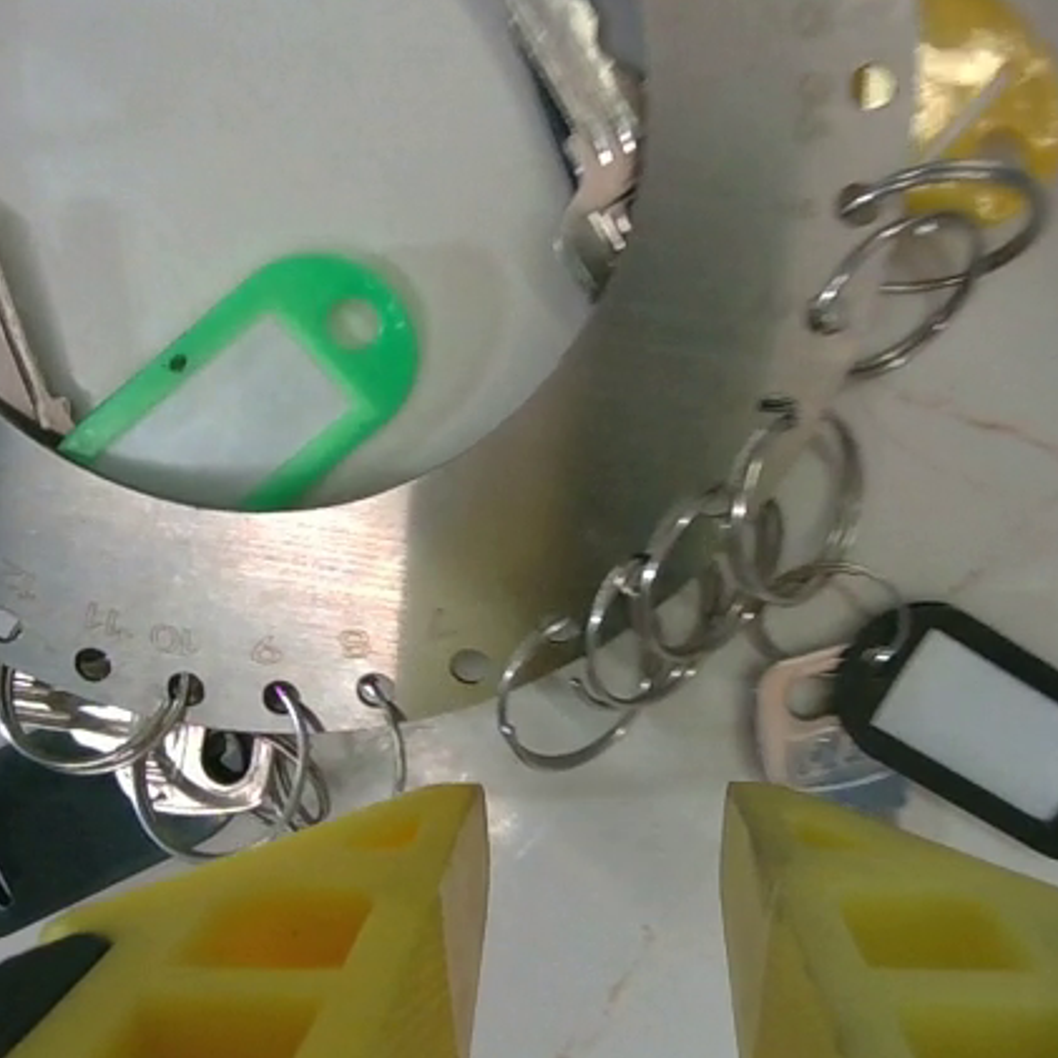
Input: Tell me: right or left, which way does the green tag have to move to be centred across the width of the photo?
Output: right
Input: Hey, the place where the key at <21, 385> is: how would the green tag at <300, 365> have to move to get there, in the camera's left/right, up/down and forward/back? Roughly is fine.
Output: left by 3 cm, down by 0 cm, back by 0 cm
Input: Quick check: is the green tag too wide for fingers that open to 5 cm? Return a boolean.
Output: false
